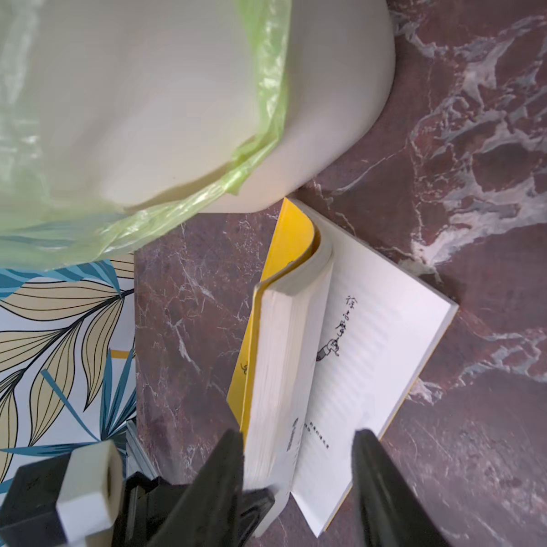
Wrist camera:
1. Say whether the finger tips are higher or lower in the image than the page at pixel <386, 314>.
Lower
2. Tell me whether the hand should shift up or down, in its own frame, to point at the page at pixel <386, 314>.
Down
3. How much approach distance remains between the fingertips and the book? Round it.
0.12 metres
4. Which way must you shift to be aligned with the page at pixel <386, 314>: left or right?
Right
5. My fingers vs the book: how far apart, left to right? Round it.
0.04 metres to the right
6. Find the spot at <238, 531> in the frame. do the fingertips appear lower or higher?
Higher
